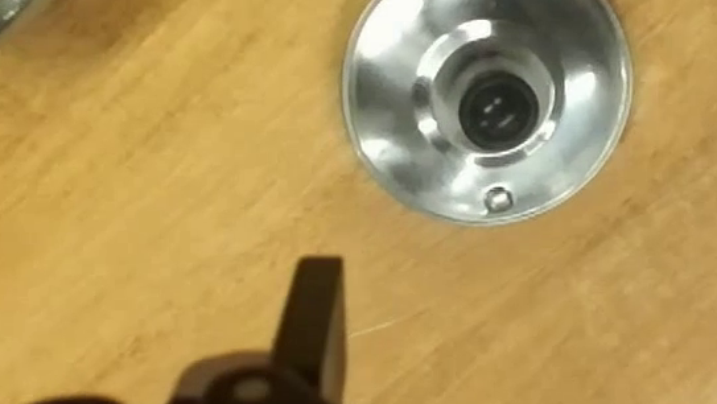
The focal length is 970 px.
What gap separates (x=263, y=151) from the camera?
33.1cm

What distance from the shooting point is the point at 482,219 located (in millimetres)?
330

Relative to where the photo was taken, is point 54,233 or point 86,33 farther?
point 54,233

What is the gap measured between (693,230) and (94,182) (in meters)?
0.21

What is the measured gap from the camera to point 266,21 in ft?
1.03

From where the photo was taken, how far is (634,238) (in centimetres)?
34.2

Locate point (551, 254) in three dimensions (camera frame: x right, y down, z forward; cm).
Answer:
(7.0, 1.9, 34.4)

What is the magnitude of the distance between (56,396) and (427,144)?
168 mm

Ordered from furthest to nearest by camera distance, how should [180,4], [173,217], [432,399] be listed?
[432,399] → [173,217] → [180,4]

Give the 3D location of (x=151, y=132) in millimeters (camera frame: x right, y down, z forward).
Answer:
(-68, -23, 328)

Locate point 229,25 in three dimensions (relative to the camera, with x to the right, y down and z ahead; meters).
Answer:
(-0.041, -0.057, 0.314)

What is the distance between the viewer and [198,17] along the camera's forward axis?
31.3 cm

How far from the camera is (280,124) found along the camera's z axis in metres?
0.33

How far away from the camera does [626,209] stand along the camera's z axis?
0.34m

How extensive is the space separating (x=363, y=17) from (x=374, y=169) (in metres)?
0.05

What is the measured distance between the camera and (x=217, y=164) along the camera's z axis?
1.091 feet

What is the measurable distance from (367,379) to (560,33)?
0.486ft

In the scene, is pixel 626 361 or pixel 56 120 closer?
pixel 56 120

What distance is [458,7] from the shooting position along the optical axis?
0.997 feet

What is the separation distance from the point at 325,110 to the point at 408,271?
67mm

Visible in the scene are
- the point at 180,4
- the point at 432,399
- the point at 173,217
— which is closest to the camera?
the point at 180,4

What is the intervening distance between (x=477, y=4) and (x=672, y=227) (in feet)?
0.36
